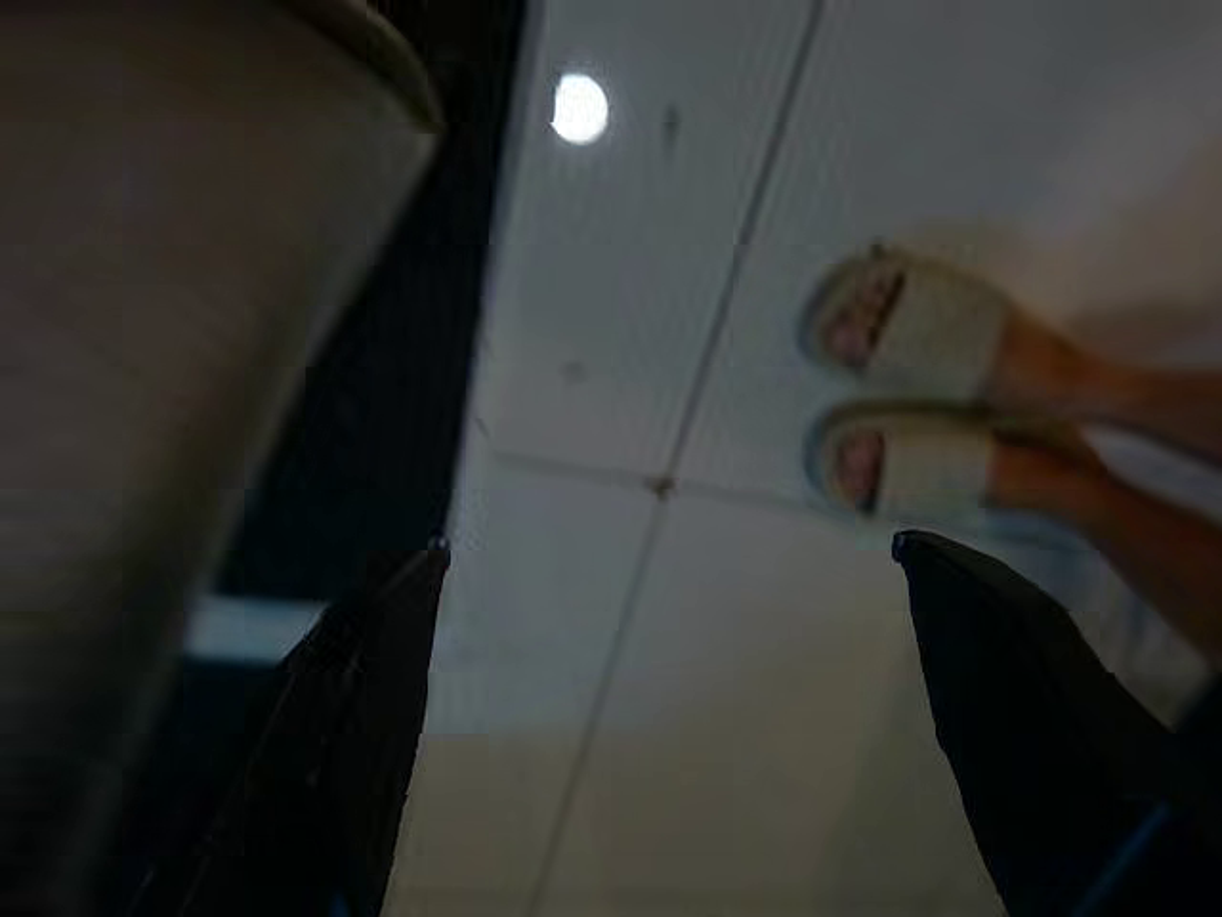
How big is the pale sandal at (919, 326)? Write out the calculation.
Actual size: about 16.6 cm
Edge pixels: (818, 288), (996, 356)
Size in pixels = sqrt((996 - 818)^2 + (356 - 288)^2) = 191 px
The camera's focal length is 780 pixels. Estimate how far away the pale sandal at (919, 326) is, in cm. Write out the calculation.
Distance from the camera = focal length * actual size / size in pixels = 780 * 16.6 / 191 = 67.8 cm
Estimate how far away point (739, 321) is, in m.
0.664
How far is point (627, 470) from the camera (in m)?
0.698
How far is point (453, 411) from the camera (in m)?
0.640
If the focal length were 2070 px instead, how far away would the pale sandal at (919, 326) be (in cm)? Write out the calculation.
Distance from the camera = focal length * actual size / size in pixels = 2070 * 16.6 / 191 = 179.9 cm
